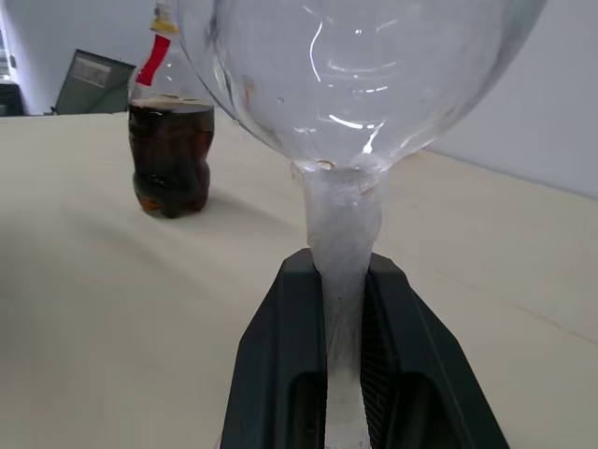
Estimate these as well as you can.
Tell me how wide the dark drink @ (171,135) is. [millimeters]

About 59 millimeters.

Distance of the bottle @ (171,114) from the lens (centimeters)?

About 28.1 centimeters.

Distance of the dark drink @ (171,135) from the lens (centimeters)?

Approximately 28.8 centimeters.

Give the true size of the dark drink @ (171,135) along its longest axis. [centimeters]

Somewhere around 9.7 centimeters.

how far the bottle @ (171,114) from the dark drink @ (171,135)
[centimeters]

Around 1.6 centimeters, point to point.

